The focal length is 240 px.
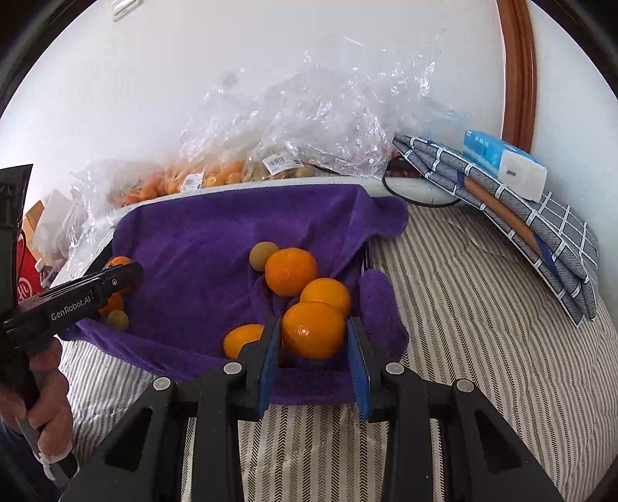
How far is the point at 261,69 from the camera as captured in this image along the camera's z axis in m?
0.305

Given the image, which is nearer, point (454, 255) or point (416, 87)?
point (416, 87)

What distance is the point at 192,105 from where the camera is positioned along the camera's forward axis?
1.122 feet

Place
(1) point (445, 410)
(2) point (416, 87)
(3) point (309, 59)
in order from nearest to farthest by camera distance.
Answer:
(1) point (445, 410), (2) point (416, 87), (3) point (309, 59)

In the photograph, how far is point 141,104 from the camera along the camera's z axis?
0.321 meters

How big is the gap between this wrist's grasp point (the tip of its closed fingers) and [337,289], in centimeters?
3.0

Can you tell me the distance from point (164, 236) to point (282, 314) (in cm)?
21.6

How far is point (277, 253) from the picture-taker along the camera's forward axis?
0.600 feet

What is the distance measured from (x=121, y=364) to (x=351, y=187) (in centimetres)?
28.9

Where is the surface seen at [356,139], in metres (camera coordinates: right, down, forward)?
(0.054, -0.154, 0.267)

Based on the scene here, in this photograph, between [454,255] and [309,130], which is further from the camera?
[309,130]

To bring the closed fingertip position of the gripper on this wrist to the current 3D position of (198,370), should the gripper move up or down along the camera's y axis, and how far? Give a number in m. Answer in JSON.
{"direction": "down", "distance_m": 0.027}

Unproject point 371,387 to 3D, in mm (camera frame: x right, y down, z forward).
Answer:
(20, 42, 71)

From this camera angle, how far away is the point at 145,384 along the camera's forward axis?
13.6 centimetres

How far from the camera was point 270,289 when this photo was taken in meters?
0.186

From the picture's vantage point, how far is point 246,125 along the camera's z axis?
13.62 inches

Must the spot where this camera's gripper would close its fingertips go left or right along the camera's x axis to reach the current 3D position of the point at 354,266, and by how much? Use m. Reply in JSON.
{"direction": "right", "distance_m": 0.031}

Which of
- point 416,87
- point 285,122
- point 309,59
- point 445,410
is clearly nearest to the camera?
point 445,410

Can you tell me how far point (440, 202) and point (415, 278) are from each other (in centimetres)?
13.0

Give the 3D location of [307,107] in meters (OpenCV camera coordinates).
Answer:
(-0.009, -0.239, 0.310)

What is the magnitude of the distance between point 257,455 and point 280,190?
0.830 feet

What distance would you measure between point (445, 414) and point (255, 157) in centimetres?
36.6

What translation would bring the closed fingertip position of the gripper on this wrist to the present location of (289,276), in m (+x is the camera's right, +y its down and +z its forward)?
(-0.018, -0.027, 0.041)

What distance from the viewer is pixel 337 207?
0.783 feet

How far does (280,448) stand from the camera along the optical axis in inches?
4.24

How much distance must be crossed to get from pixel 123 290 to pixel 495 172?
1.536 feet
